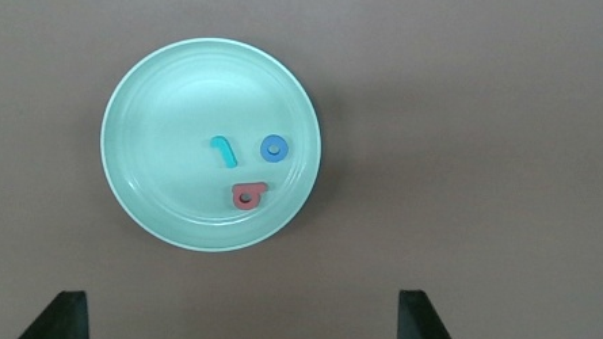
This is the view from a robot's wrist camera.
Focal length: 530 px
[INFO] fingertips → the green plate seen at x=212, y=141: 33.2 centimeters
